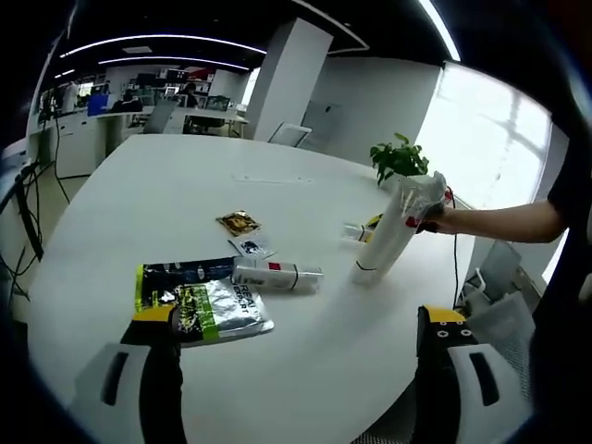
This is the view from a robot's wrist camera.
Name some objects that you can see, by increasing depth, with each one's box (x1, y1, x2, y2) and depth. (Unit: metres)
1. silver green foil pouch: [136, 257, 274, 347]; 0.191 m
2. clear plastic roll: [232, 257, 324, 292]; 0.228 m
3. white small packet: [228, 229, 277, 259]; 0.317 m
4. gold snack packet: [216, 210, 261, 236]; 0.351 m
5. clear plastic roll: [342, 223, 374, 242]; 0.386 m
6. green potted plant: [370, 133, 429, 186]; 0.896 m
7. white chair: [268, 122, 312, 147]; 1.253 m
8. gray mesh chair: [143, 99, 178, 134]; 1.326 m

